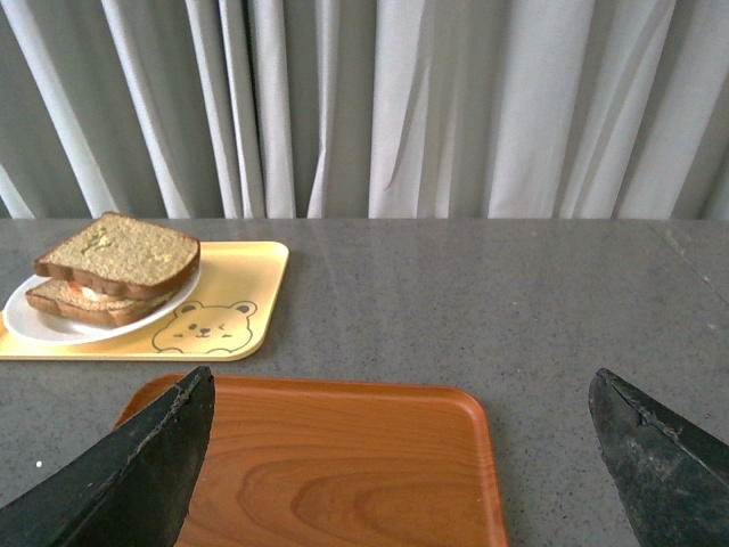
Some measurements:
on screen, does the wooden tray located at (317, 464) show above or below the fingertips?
below
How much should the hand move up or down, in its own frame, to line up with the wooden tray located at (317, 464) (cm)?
down: 22.8 cm
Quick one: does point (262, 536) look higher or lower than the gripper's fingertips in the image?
lower
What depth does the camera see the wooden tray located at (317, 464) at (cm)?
34.8 cm
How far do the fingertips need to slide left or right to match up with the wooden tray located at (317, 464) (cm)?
left: 4.5 cm
